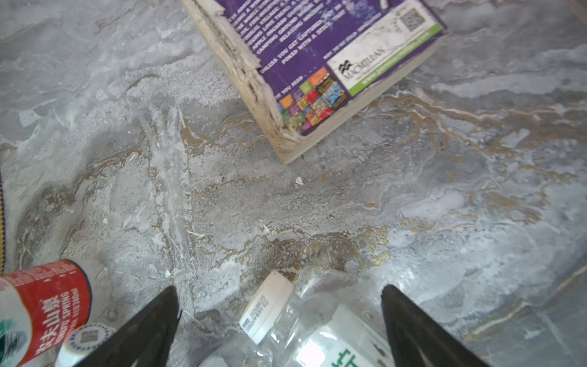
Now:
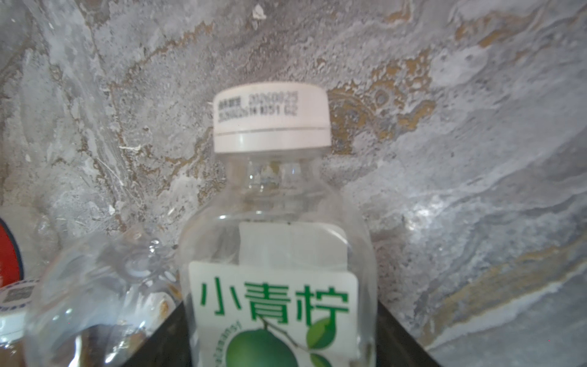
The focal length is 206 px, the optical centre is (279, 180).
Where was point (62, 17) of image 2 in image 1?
[168, 142]
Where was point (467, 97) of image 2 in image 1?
[405, 254]
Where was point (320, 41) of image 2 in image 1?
[332, 205]
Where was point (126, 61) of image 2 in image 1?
[208, 180]
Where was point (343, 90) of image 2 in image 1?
[342, 234]
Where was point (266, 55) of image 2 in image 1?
[300, 204]
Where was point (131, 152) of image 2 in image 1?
[196, 237]
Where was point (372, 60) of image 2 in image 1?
[359, 223]
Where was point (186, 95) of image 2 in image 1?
[245, 211]
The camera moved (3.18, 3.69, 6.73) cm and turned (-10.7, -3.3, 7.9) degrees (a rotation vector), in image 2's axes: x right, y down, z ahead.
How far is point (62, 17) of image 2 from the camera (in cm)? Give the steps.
Same point in image 1: (168, 142)
Lens distortion: small, but non-square pixels can throw off triangulation
Depth ≈ 12.3 cm
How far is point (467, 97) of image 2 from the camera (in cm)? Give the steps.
Same point in image 1: (405, 254)
Lens distortion: small
Without the rotation = (405, 254) rotated by (10.7, 3.3, -7.9) degrees = (423, 197)
Shift in y = 197 - 97 = 100 px
Pixels from centre = 197 - 180 = 17 px
Depth = (focal length × move down - pixels from centre × move ahead) / shift = (206 × 3.69 - 17 × 6.73) / 100 = (760.14 - 114.41) / 100 = 645.73 / 100 = 6.5 cm
